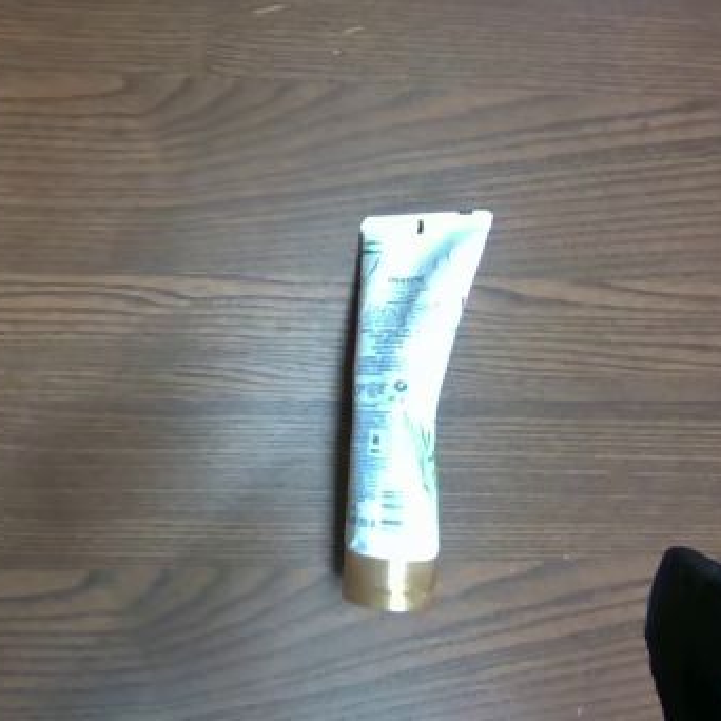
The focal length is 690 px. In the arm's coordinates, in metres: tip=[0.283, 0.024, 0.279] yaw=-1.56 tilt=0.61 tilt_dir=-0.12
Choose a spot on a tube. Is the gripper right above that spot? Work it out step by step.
Tube: at (422, 247)
Where the gripper would land: (226, 483)
Error right in the image ~ 0.103 m
Error up in the image ~ 0.128 m
Image right, in the arm's axes = (cos(yaw), sin(yaw)) = (cos(-1.56), sin(-1.56)) = (0.011, -1.000)
Image up, in the arm's axes = (-sin(yaw), cos(yaw)) = (1.000, 0.011)
Move = error right * image right + error up * image up = 0.103 * (0.011, -1.000) + 0.128 * (1.000, 0.011) = (0.129, -0.102) m
New position = tip + move = (0.283, 0.024) + (0.129, -0.102) = (0.412, -0.078) m
Length of the move = sqrt(0.129**2 + (-0.102)**2) = 0.164 m
Lined up (within 0.02 m)? 0.164 >= 0.02, so no
